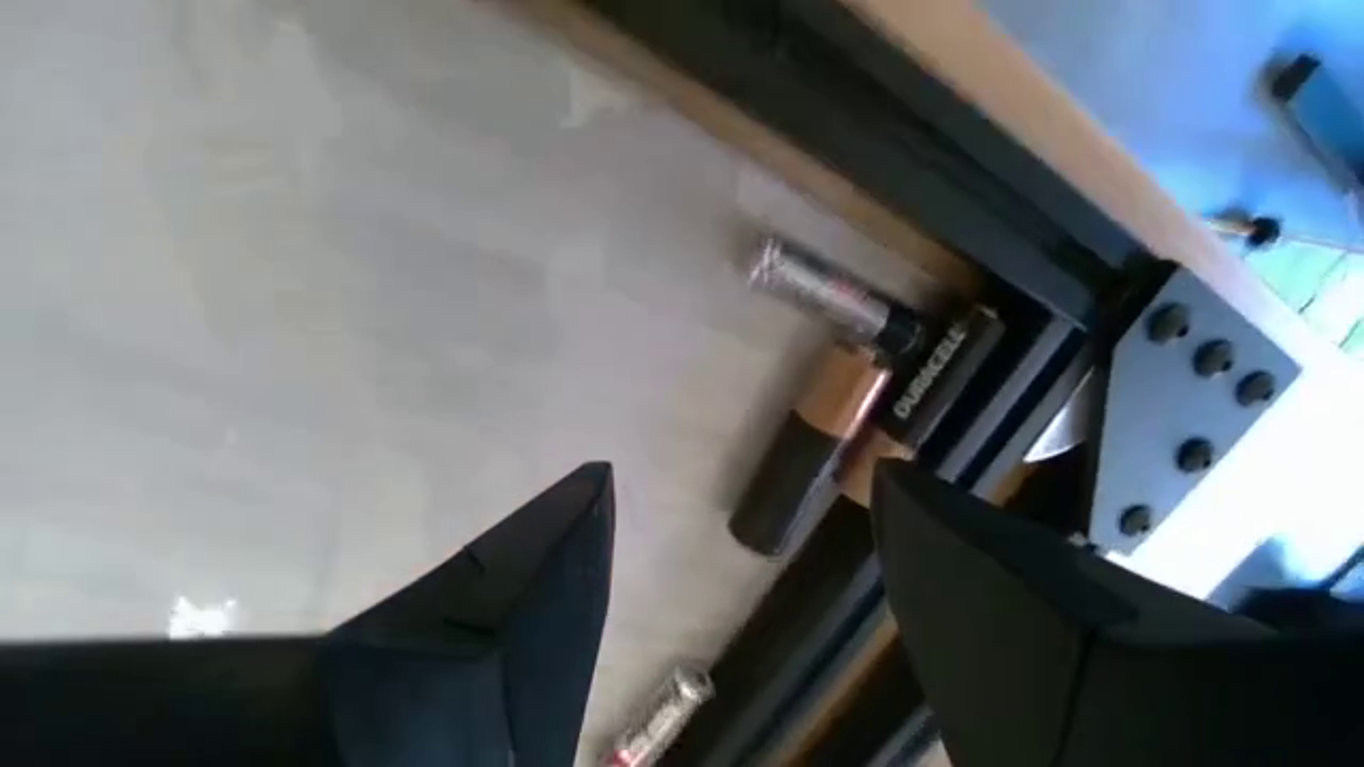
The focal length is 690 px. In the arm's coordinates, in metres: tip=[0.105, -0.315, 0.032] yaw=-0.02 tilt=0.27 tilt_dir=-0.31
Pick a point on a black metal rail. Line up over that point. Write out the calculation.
Black metal rail: at (936, 158)
Spot straight below the gripper: (689, 401)
Offset right in the picture ≈ 0.040 m
Offset up in the picture ≈ 0.049 m
Picture right, in the arm's axes = (cos(yaw), sin(yaw)) = (cos(-0.02), sin(-0.02)) = (1.000, -0.020)
Picture up, in the arm's axes = (-sin(yaw), cos(yaw)) = (0.020, 1.000)
Move = offset right × picture right + offset up × picture up = 0.040 × (1.000, -0.020) + 0.049 × (0.020, 1.000) = (0.041, 0.048) m
Goal = tip + move = (0.105, -0.315) + (0.041, 0.048) = (0.146, -0.267) m
Length of the move = √(0.041² + 0.048²) = 0.063 m
Lined up to begin with (within 0.02 m)? 0.063 ≥ 0.02, so no
